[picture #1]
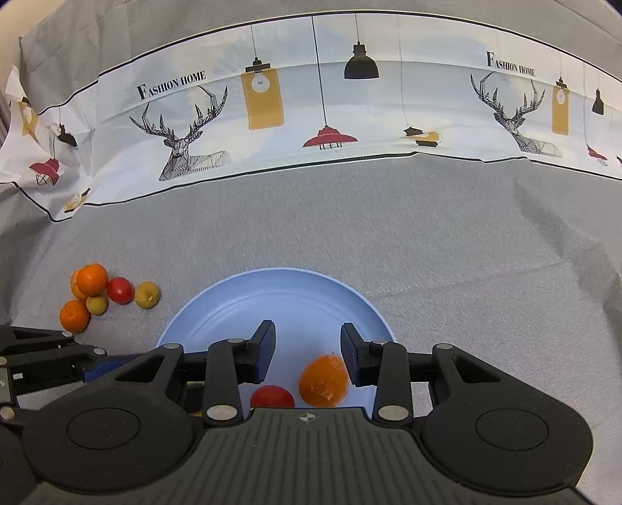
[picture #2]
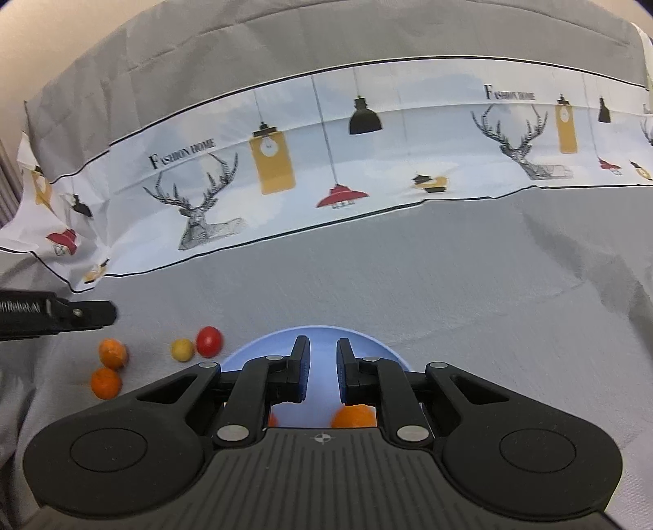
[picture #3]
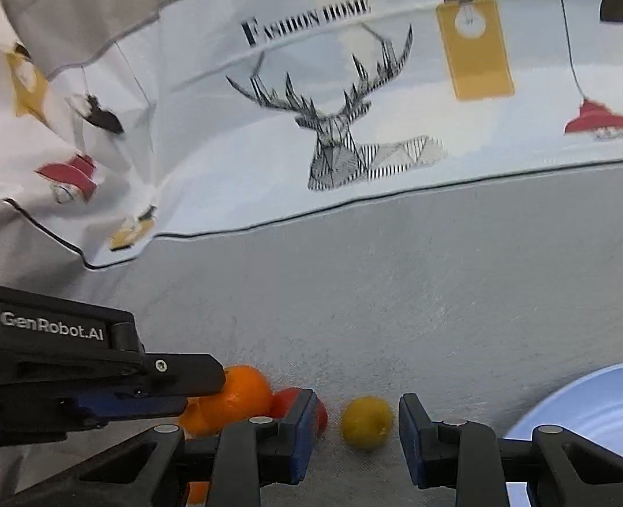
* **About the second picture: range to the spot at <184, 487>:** 3.8 cm.
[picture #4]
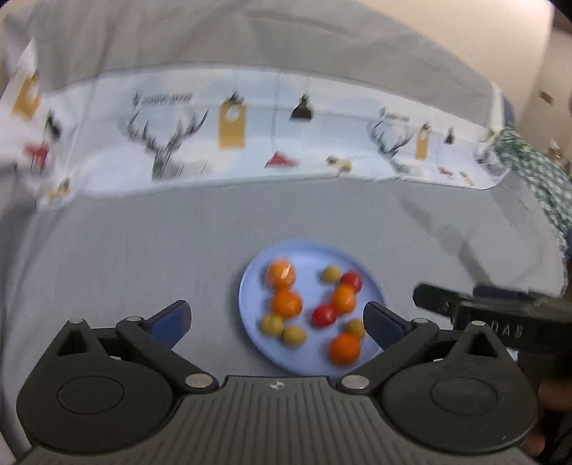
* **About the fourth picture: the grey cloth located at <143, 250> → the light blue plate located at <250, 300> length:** 17.3 cm.
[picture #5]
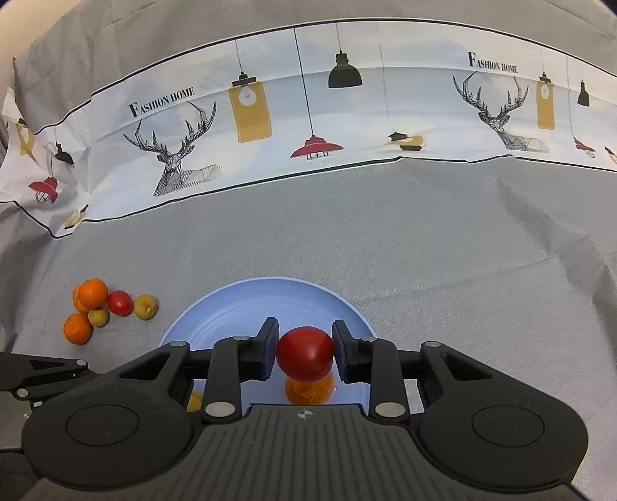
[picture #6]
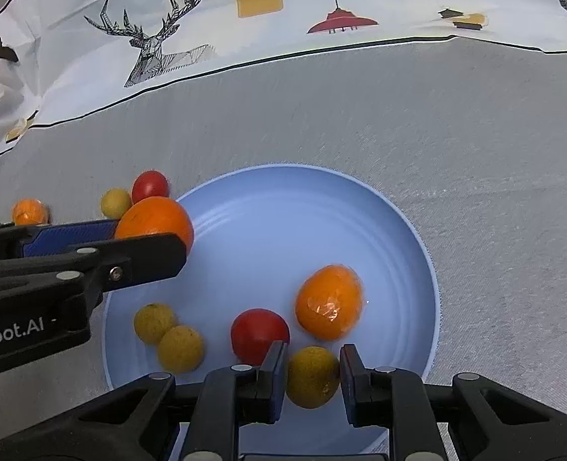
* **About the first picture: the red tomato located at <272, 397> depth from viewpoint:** 18.6 cm.
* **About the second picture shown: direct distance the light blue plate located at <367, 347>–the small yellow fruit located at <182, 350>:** 19.7 cm.
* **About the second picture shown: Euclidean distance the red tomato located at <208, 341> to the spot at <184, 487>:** 28.4 cm.
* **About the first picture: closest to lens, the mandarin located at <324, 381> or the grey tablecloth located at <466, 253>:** The mandarin.
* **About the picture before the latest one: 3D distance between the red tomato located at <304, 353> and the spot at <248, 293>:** 14.7 cm.
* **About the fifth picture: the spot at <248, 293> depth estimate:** 26.5 cm.
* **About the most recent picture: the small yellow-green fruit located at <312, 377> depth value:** 12.9 cm.
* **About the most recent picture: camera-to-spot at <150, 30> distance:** 46.9 cm.
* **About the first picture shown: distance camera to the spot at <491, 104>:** 40.8 cm.
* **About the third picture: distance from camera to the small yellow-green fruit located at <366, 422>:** 20.4 cm.
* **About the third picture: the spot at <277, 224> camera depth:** 36.0 cm.
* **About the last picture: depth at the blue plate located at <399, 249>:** 21.2 cm.
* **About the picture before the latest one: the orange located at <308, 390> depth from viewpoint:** 18.9 cm.
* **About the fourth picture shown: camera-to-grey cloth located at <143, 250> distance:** 34.8 cm.
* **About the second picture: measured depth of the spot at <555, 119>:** 43.8 cm.
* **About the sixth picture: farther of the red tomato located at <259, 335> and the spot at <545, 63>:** The spot at <545, 63>.
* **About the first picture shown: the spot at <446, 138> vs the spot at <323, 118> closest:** The spot at <446, 138>.
